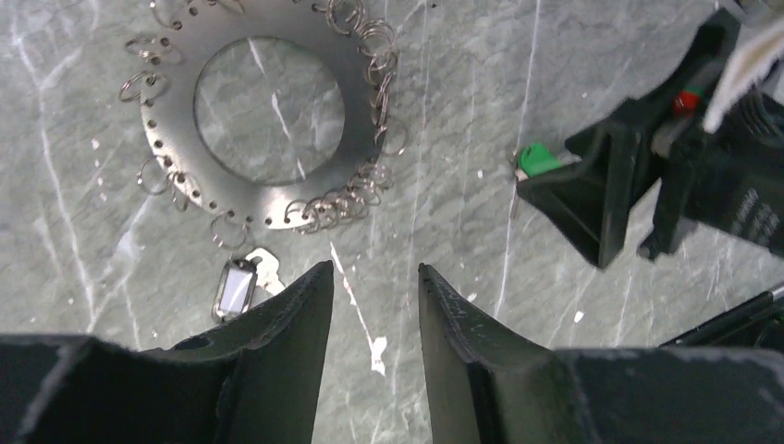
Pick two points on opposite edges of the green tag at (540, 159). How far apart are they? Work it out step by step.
Physical size ~ 2.4 cm
Endpoints: (525, 173), (549, 151)
Size in the image = sqrt((549 - 525)**2 + (173 - 151)**2) = 33 px
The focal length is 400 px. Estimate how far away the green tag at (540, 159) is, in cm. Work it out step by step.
Distance from the camera = focal length * physical size / size in the image = 400 * 2.4 / 33 = 29.1 cm
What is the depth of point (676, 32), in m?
0.299
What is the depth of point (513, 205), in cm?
29.8
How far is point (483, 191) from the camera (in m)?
0.289
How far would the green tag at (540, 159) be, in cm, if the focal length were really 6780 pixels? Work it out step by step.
Distance from the camera = focal length * physical size / size in the image = 6780 * 2.4 / 33 = 493.1 cm
